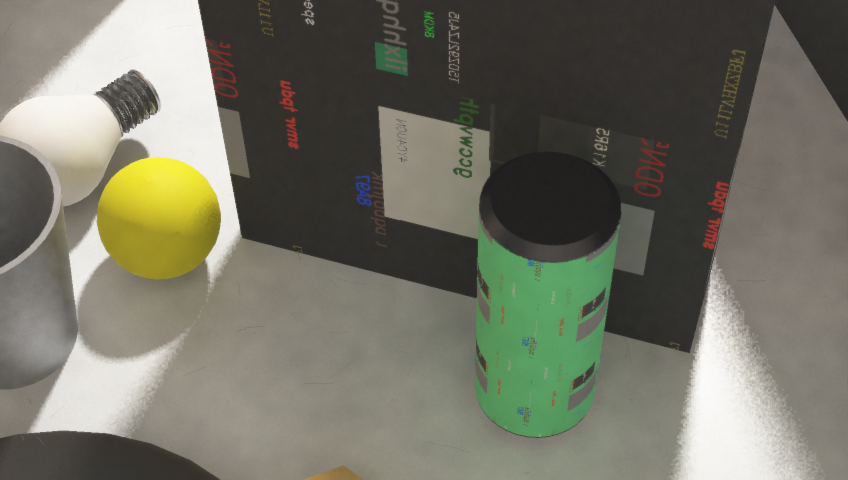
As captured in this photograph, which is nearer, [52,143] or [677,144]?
[677,144]

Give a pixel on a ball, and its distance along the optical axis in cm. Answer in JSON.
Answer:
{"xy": [158, 218], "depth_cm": 63.6}

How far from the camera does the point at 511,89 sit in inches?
21.74

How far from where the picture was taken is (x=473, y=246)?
0.637m

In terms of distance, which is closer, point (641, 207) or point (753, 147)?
point (641, 207)

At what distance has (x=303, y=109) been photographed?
60.2cm

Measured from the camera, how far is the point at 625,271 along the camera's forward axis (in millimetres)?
616

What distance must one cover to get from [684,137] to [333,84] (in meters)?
0.144

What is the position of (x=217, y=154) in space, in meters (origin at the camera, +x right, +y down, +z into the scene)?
(-0.105, -0.043, 0.726)

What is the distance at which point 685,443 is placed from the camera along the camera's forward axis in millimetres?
619

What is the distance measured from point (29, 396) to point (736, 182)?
0.353 meters

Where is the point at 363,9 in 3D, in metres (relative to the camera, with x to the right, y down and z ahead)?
(-0.023, -0.088, 0.544)

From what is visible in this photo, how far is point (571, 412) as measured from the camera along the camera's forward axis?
0.608m

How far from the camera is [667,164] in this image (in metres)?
0.556

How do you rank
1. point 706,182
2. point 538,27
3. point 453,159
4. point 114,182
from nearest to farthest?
point 538,27 < point 706,182 < point 453,159 < point 114,182

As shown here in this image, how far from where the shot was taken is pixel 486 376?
1.971ft

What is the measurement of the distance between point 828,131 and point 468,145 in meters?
0.238

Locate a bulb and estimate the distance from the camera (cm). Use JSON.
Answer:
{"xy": [82, 129], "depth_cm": 67.6}

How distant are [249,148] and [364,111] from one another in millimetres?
70
